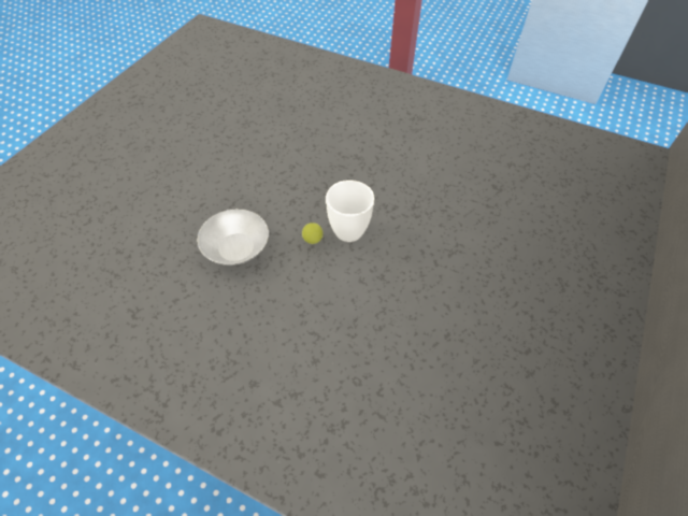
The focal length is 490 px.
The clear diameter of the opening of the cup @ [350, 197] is 8.1 centimeters.
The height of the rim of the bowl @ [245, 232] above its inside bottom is 3.4 centimeters.
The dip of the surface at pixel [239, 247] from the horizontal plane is 0 deg.
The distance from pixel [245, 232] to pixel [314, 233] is 14.0 centimeters.
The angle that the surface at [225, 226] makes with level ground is 43 deg.
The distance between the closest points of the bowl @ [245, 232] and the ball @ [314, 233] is 6.4 centimeters.
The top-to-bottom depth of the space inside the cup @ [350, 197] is 9.1 centimeters.
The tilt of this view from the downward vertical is 36 deg.
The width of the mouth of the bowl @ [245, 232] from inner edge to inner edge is 12.6 centimeters.
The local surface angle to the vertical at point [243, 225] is 48 deg.
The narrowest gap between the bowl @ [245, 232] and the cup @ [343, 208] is 11.4 centimeters.
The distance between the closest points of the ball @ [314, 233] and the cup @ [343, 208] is 1.8 centimeters.
